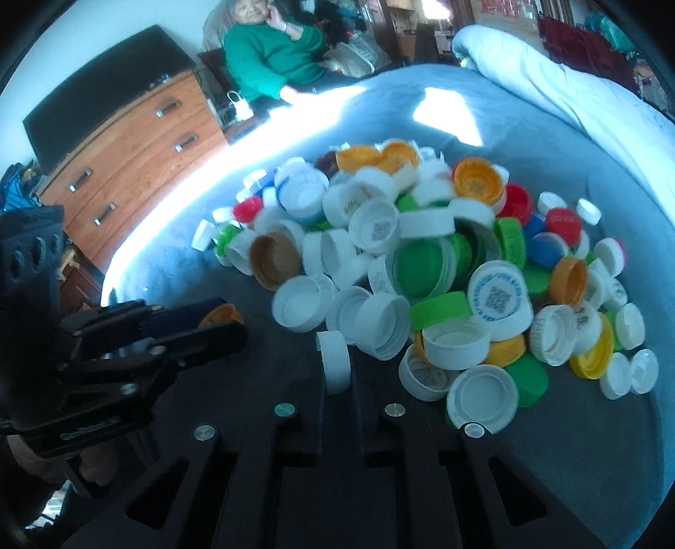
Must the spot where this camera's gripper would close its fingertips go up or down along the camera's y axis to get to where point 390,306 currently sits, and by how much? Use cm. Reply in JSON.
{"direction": "up", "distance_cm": 3.0}

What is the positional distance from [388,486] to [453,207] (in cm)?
14.1

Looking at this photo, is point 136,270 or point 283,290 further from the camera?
point 136,270

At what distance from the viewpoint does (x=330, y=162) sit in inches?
7.55

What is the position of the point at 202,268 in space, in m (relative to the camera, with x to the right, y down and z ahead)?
(-0.120, -0.022, 0.221)

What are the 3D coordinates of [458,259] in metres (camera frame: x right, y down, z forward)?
(0.061, -0.016, 0.113)

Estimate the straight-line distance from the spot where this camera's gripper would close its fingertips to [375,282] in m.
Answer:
0.047

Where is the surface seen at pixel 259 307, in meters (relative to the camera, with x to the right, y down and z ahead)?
(-0.049, 0.010, 0.173)

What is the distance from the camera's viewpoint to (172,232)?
11.43 inches

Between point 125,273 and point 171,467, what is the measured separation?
1.091 feet

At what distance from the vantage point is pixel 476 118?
322mm

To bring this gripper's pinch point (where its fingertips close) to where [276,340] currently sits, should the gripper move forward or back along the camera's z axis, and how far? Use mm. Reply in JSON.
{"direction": "forward", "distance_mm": 25}

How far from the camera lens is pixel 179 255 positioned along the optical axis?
0.250m

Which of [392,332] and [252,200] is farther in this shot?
[252,200]

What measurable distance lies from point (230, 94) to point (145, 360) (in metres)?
1.294

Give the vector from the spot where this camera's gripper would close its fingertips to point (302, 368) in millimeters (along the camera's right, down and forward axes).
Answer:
(-17, 6, 10)

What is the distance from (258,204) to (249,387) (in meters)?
0.165

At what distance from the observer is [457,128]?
303mm

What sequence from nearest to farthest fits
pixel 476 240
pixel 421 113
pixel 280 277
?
pixel 476 240 < pixel 280 277 < pixel 421 113

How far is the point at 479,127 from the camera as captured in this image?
0.295 metres

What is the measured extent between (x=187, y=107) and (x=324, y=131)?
0.824 metres

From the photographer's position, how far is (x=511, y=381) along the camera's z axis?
0.080 m

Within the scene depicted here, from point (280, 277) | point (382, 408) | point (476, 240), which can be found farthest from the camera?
point (280, 277)

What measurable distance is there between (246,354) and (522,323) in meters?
0.153

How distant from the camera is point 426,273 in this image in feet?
0.389

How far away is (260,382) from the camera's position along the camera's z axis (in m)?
0.139

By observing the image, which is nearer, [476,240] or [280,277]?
[476,240]
